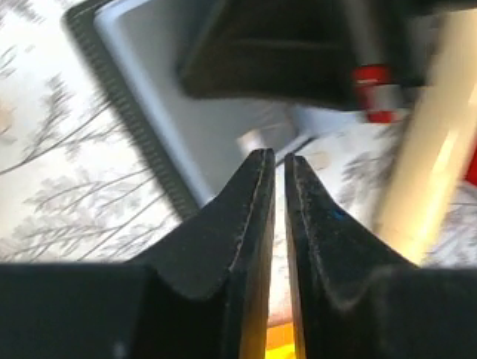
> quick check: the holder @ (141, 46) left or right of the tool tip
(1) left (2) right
1
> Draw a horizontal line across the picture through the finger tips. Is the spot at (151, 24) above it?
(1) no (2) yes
2
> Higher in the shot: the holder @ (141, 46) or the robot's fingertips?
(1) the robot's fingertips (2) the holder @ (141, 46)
2
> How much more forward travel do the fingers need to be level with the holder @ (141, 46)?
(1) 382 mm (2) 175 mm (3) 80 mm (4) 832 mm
3
